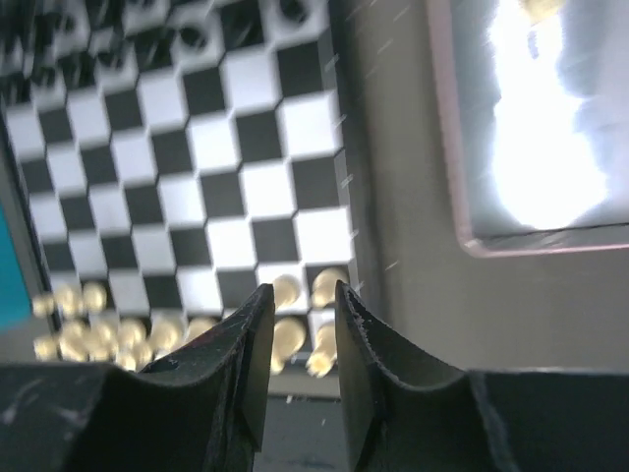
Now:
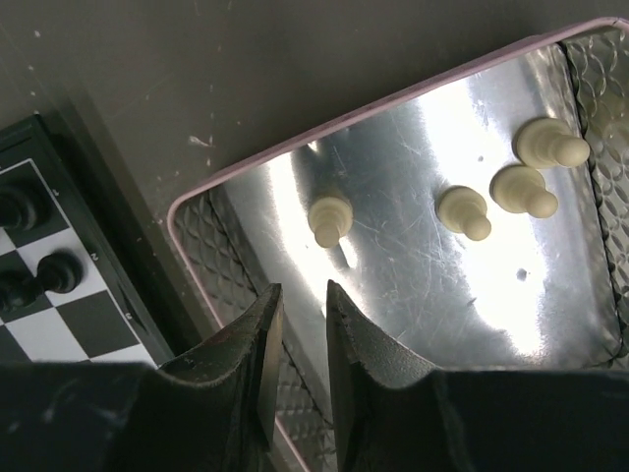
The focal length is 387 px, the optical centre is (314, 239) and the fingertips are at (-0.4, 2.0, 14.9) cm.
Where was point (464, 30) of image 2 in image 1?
out of view
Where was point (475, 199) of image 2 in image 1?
out of view
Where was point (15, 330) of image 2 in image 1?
[230, 75]
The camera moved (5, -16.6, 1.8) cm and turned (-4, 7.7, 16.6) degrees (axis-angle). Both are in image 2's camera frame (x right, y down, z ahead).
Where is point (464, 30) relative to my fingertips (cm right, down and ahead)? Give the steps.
Match in image 1: out of view, so can't triangulate
Depth by eye: about 16.0 cm
Right of the camera = (x - centre x) * depth / focal length = (464 - 314) * 16.0 / 387 = 6.2 cm
Down from the camera = (y - centre y) * depth / focal length = (30 - 239) * 16.0 / 387 = -8.6 cm
Offset = (right, down, depth) - fingertips = (6.2, -8.6, 16.0) - (-0.4, 2.0, 14.9) = (6.6, -10.6, 1.1) cm
Between the fingers? no
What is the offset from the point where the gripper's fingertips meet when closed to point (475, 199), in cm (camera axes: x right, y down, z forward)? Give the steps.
Match in image 1: out of view, so can't triangulate
Depth by eye: about 17.2 cm
Right of the camera = (x - centre x) * depth / focal length = (475 - 314) * 17.2 / 387 = 7.2 cm
Down from the camera = (y - centre y) * depth / focal length = (199 - 239) * 17.2 / 387 = -1.8 cm
Offset = (right, down, depth) - fingertips = (7.2, -1.8, 17.2) - (-0.4, 2.0, 14.9) = (7.6, -3.8, 2.3) cm
Between the fingers? no
